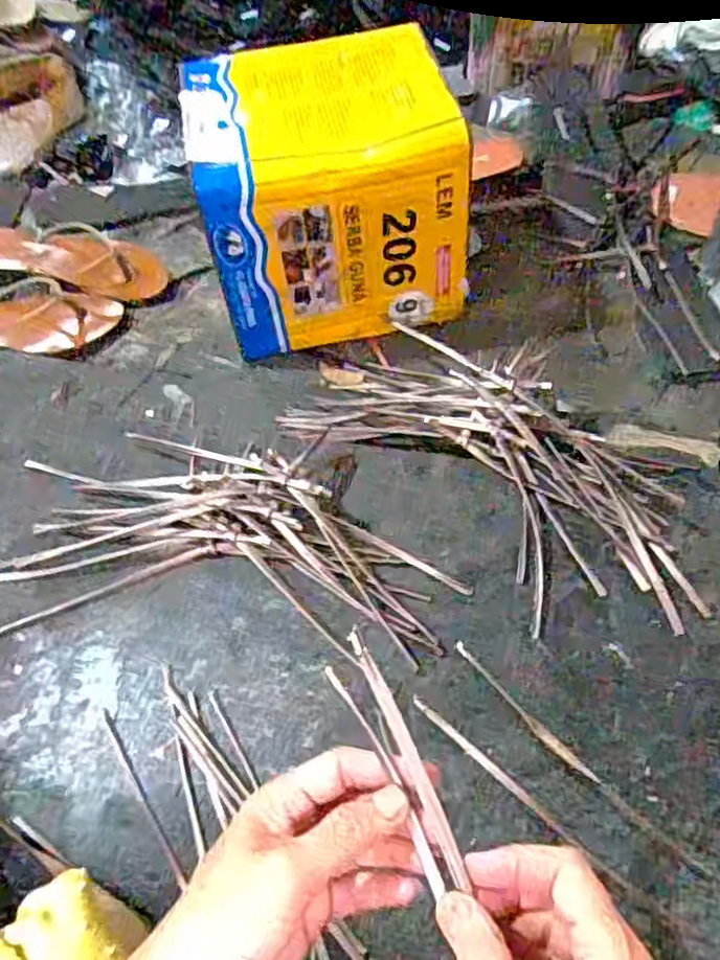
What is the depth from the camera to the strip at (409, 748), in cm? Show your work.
Edges: (358, 635), (466, 894)
True span across the line of sight: about 13.2 cm
Span in pixels = sqrt((466 - 358)^2 + (894 - 635)^2) = 281 px
Focal length: about 740 px
Distance = focal length * true span / span in pixels = 740 * 13.2 / 281 = 34.8 cm
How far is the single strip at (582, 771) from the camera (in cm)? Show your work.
Edges: (454, 646), (706, 877)
True span across the line of sight: about 25.7 cm
Span in pixels = sqrt((706 - 454)^2 + (877 - 646)^2) = 342 px
Distance = focal length * true span / span in pixels = 740 * 25.7 / 342 = 55.6 cm
